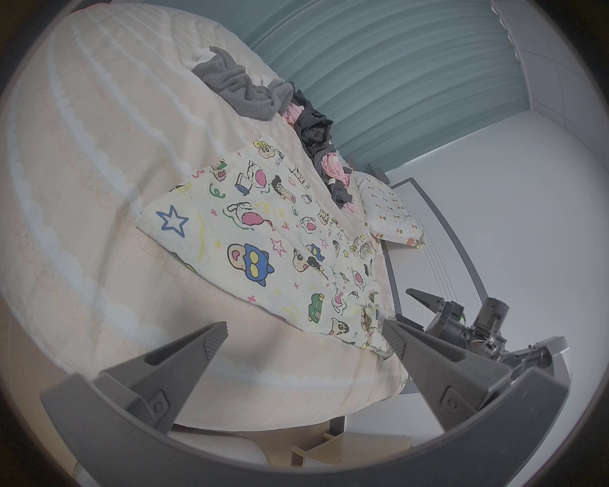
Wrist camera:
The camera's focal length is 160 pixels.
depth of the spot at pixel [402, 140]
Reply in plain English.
Around 50.1 in.
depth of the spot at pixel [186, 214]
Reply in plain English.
Around 4.9 in.
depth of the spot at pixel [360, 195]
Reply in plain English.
Around 39.0 in.
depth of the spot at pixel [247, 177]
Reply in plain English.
Around 9.2 in.
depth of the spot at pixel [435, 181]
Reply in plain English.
Around 40.8 in.
